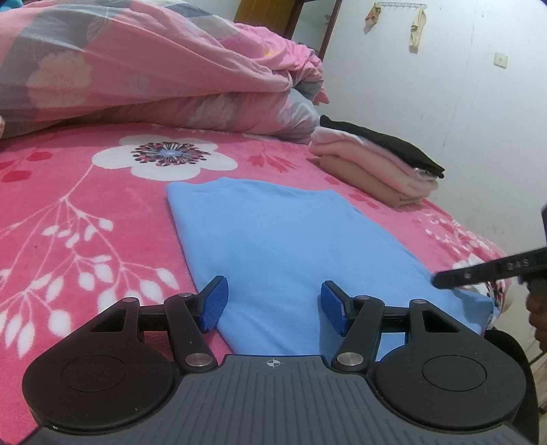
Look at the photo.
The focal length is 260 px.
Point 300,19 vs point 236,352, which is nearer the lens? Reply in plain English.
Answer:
It's point 236,352.
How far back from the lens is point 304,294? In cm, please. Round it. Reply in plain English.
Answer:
15 centimetres or so.
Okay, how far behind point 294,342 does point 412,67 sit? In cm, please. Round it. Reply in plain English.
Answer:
108 centimetres behind.
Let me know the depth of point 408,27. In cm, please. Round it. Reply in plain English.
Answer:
The depth is 113 centimetres.
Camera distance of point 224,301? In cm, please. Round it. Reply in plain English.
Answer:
It's 13 centimetres away.
